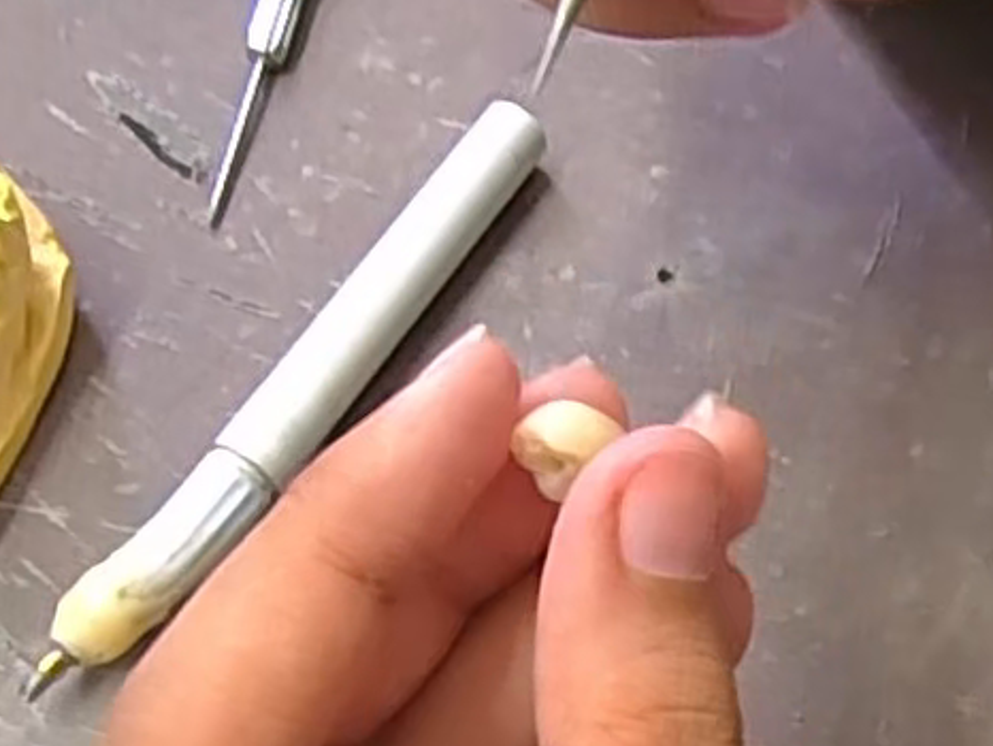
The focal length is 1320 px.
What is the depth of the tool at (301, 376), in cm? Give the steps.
Edge pixels: (539, 119), (33, 700)
Physical span parallel to the image plane ≈ 11.4 cm
Span in the image = sqrt((539 - 33)^2 + (700 - 119)^2) = 770 px
Distance from the camera = focal length * physical span / span in the image = 1320 * 11.4 / 770 = 19.5 cm
